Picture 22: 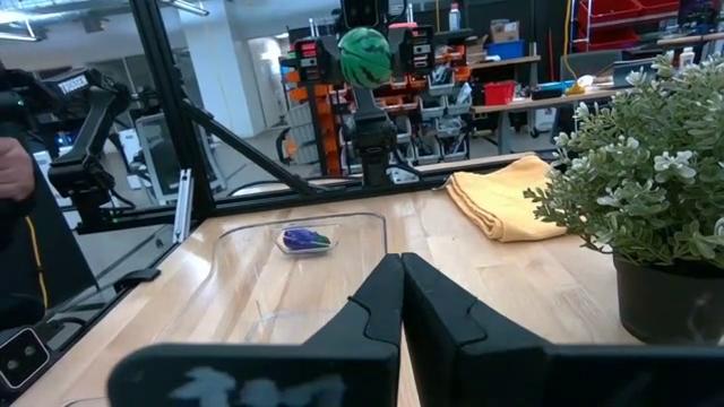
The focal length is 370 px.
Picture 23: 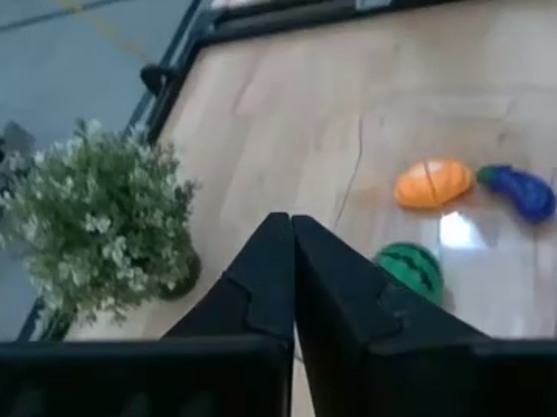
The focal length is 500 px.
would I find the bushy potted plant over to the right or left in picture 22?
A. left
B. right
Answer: B
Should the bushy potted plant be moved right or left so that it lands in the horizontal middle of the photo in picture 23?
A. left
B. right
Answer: B
